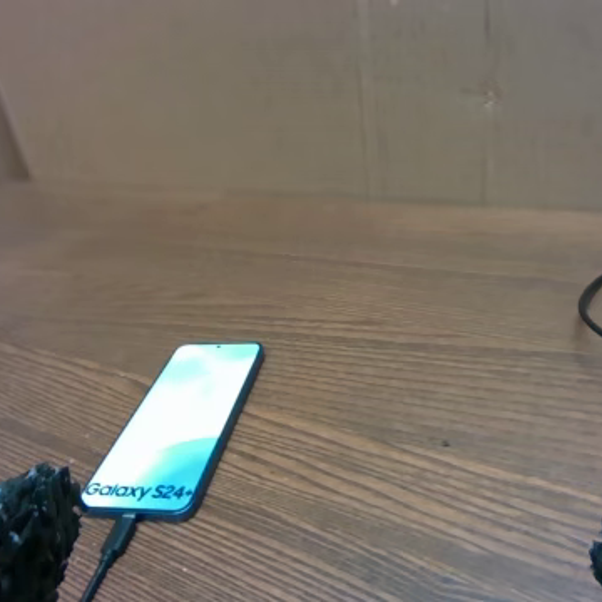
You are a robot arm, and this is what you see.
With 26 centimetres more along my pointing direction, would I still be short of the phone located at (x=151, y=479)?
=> no
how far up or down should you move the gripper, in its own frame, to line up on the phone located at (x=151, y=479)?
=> down by 16.4 centimetres
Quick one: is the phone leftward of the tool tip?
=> yes
